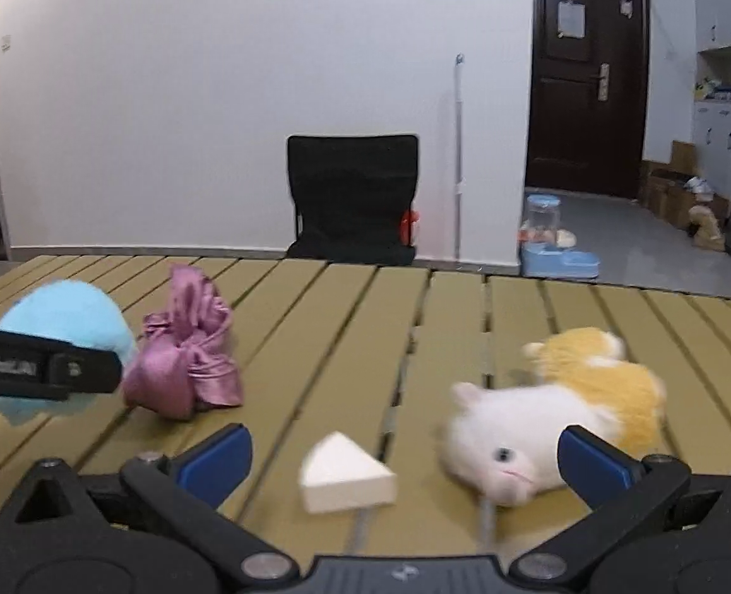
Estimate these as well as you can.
- Measure pixel (69, 69) to pixel (637, 269), straight line. [cm]
- Approximately 296 centimetres.
- In this picture, how far from the camera is pixel (576, 103)? [cm]
- Approximately 329 centimetres.
- Depth to pixel (285, 507), please. [cm]
- Approximately 21 centimetres.
- How far from the camera would you say pixel (620, 33) is? [cm]
- Approximately 295 centimetres.
- Depth check: is pixel (458, 179) in front of pixel (637, 269) from the camera's point of view?
- Yep.
- Hey, which is nearer the camera, pixel (691, 50) or pixel (69, 69)?
- Pixel (69, 69).
